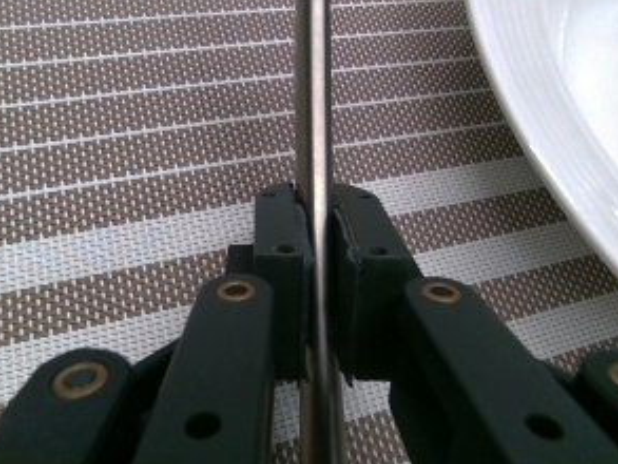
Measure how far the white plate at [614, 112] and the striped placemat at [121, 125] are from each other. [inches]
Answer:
5.9
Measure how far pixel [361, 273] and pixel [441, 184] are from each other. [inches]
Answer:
2.6
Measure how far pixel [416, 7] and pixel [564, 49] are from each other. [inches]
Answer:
1.9
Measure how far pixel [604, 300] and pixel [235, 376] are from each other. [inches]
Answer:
4.6
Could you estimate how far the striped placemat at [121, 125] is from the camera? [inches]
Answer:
4.6
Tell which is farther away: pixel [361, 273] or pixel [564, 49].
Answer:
pixel [564, 49]
